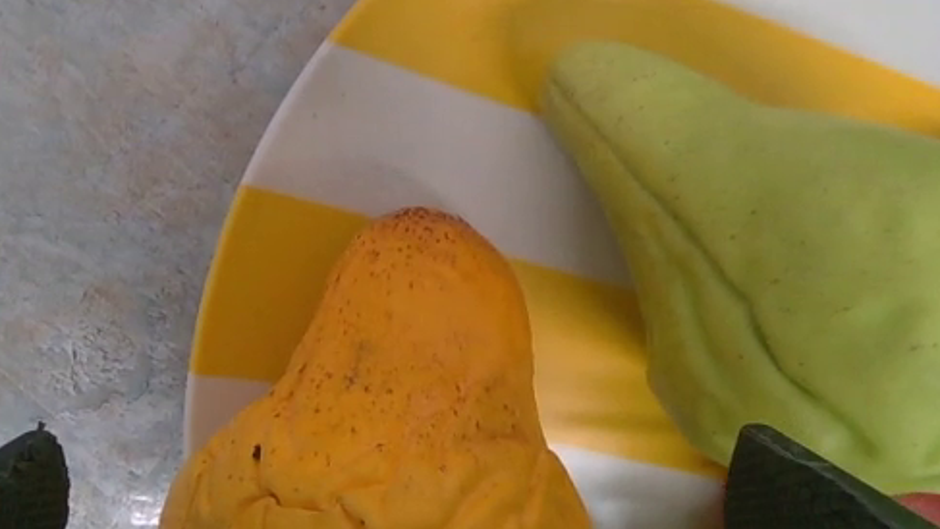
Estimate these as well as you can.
Operator: Placing cropped thumbnails of the orange pear-shaped fruit located at (388,437) and the green pear-shaped fruit located at (813,302) side by side in their original left-to-right order, which would be at the right end, the orange pear-shaped fruit located at (388,437) or the green pear-shaped fruit located at (813,302)?
Robot: the green pear-shaped fruit
Operator: Reading this image like a line of English text, which would you reach first, the green pear-shaped fruit located at (813,302) or the orange pear-shaped fruit located at (388,437)?
Robot: the orange pear-shaped fruit
